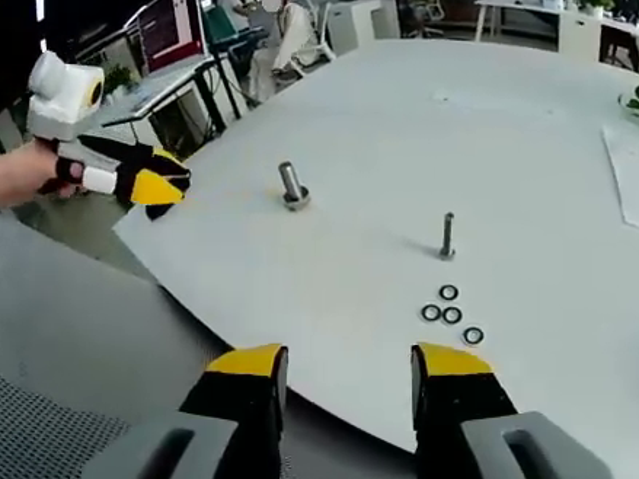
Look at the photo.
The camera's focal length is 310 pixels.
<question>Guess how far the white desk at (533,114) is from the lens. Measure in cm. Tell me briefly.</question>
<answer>Estimated at 44.5 cm.</answer>
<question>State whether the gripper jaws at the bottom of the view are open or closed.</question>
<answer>open</answer>
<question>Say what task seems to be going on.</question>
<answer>handling small hardware with grippers</answer>
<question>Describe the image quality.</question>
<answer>The image is fairly bright but low in resolution and slightly soft.</answer>
